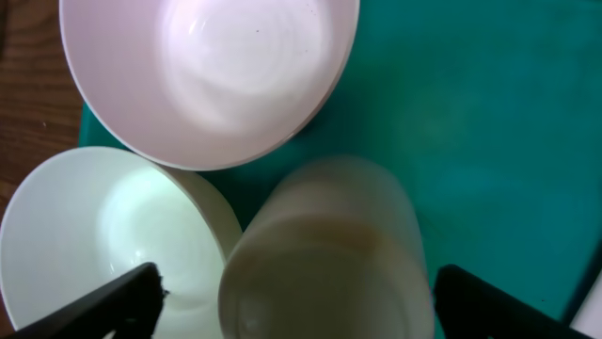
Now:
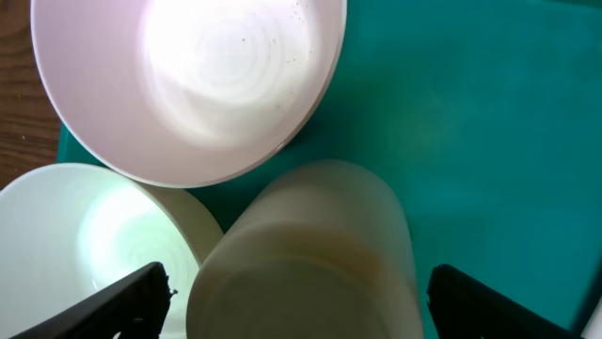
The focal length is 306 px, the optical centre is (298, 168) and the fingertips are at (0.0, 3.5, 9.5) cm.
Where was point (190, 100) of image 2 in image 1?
[205, 89]
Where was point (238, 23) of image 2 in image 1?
[252, 14]
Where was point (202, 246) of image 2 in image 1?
[221, 229]
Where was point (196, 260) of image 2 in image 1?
[216, 242]
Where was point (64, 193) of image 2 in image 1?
[87, 175]
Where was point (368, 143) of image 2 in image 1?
[375, 136]
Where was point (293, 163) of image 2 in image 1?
[305, 157]
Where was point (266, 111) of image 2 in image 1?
[278, 100]
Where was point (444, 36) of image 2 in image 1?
[449, 32]
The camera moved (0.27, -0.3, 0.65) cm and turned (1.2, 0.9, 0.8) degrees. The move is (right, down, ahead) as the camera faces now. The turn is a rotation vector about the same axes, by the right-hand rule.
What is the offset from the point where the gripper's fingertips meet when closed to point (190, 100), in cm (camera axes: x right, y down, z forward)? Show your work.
Match in image 1: (205, 89)
Lens distortion: small
Corrected for the turn = (205, 89) rotated by (-1.2, -0.9, -0.8) degrees = (199, 97)
Shift in x = 199 - 190 = 9 px, too small to triangulate
Depth by eye ≈ 15.1 cm
Right of the camera = (x - centre x) * depth / focal length = (190 - 298) * 15.1 / 306 = -5.3 cm
Down from the camera = (y - centre y) * depth / focal length = (100 - 168) * 15.1 / 306 = -3.4 cm
From the fingertips = (right, down, depth) - fingertips = (-5.3, -3.4, 15.1) - (0.0, 3.5, 9.5) = (-5.3, -6.9, 5.6) cm
If I closed now, would that point be between the fingertips? no
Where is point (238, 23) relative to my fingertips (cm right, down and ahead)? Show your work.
Match in image 1: (252, 14)
Lens distortion: small
Corrected for the turn = (252, 14) rotated by (-1.2, -0.9, -0.8) degrees = (245, 22)
Shift in x = 245 - 238 = 7 px, too small to triangulate
Depth by eye ≈ 14.1 cm
Right of the camera = (x - centre x) * depth / focal length = (238 - 298) * 14.1 / 306 = -2.8 cm
Down from the camera = (y - centre y) * depth / focal length = (23 - 168) * 14.1 / 306 = -6.7 cm
From the fingertips = (right, down, depth) - fingertips = (-2.8, -6.7, 14.1) - (0.0, 3.5, 9.5) = (-2.8, -10.2, 4.6) cm
If I closed now, would that point be between the fingertips? no
